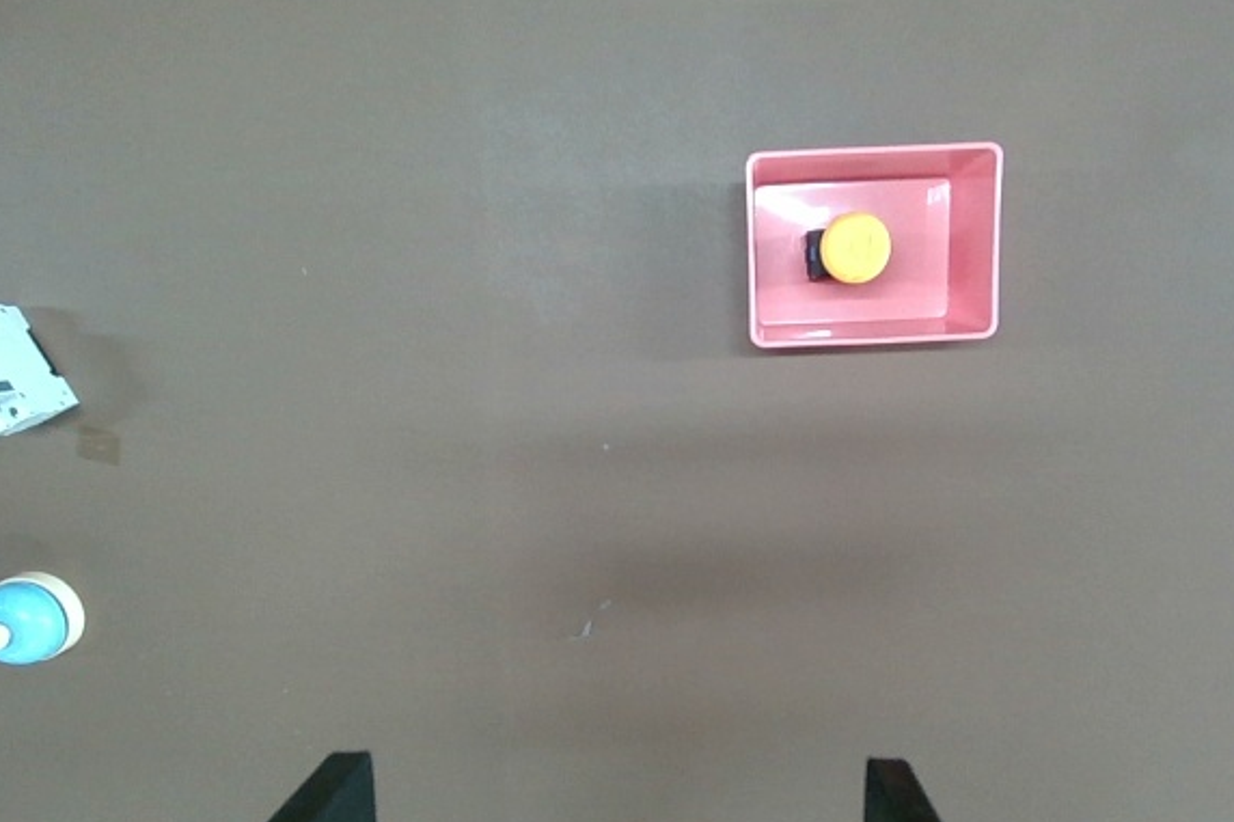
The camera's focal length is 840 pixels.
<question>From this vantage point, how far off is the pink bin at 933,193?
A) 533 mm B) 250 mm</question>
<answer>A)</answer>
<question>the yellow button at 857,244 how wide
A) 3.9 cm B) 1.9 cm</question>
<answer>A)</answer>
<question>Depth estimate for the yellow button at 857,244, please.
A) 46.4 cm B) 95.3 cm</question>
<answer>A)</answer>
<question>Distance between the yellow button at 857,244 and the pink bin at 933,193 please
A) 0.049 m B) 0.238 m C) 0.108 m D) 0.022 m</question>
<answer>C)</answer>
